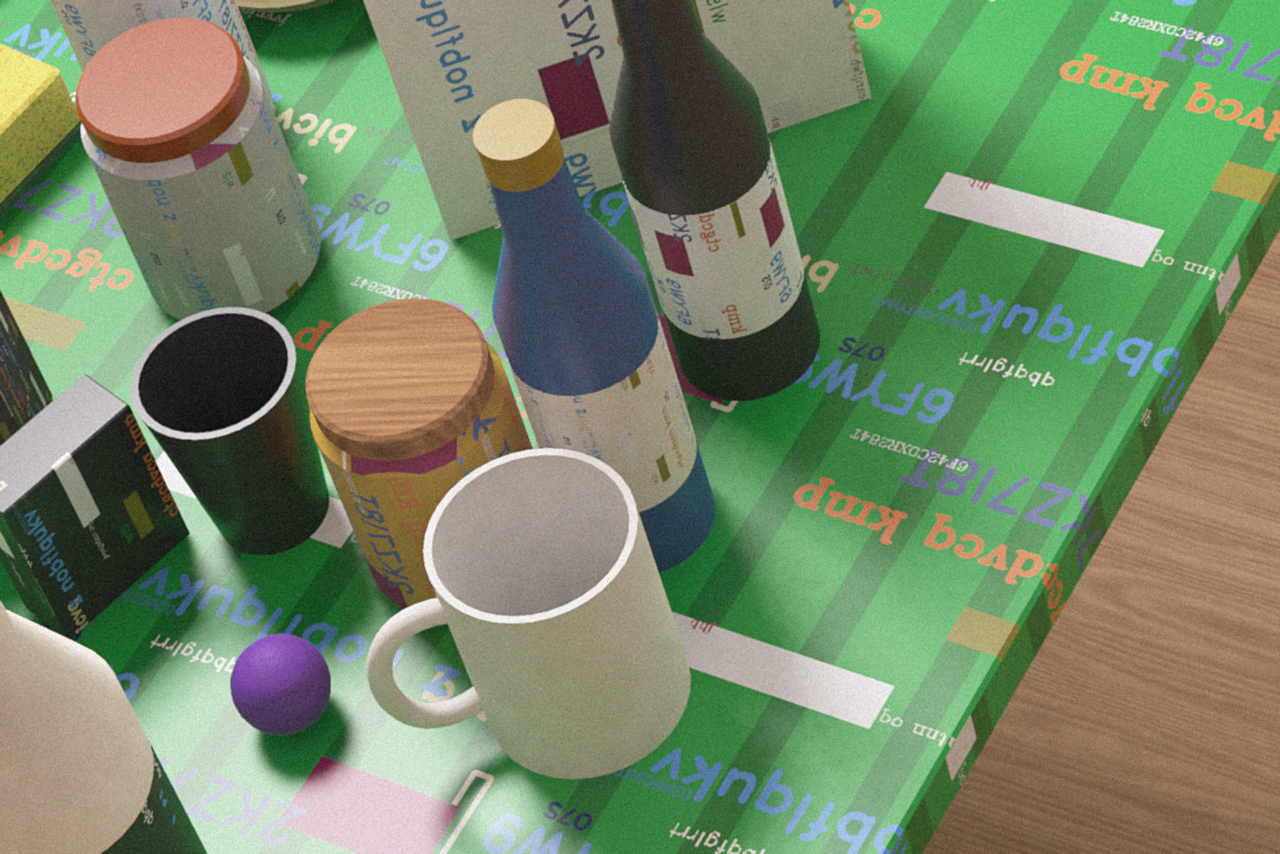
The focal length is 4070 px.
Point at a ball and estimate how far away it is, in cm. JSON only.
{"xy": [280, 684], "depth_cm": 158.2}
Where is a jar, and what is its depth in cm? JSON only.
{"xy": [196, 168], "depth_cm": 168.0}
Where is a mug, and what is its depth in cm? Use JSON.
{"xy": [561, 662], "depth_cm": 151.1}
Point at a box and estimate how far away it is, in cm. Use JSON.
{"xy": [82, 507], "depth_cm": 163.1}
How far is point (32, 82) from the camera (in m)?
1.822
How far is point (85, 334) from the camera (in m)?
1.773
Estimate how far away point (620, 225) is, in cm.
174.8
